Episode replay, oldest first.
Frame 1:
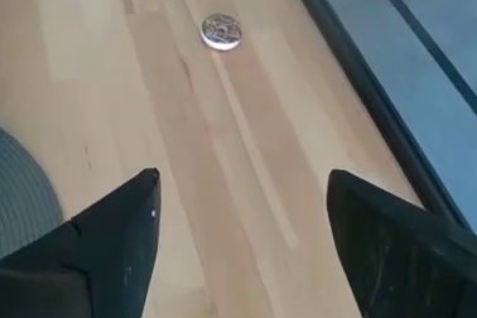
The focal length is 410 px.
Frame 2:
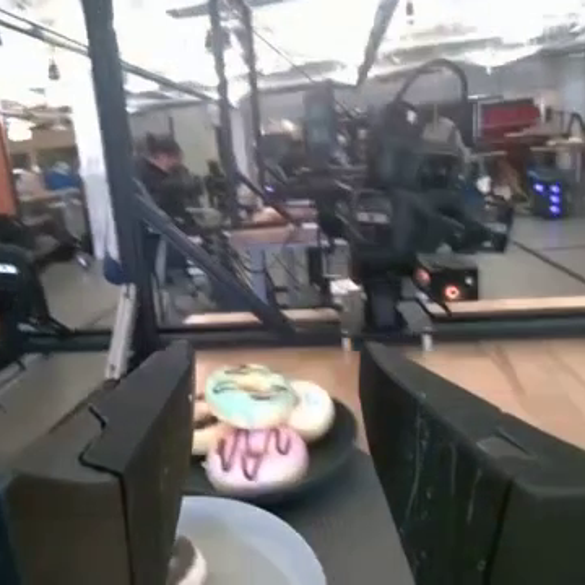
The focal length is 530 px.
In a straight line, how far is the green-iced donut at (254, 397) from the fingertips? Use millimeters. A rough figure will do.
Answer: 366 millimeters
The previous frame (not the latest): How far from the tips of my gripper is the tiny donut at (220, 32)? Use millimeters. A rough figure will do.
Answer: 404 millimeters
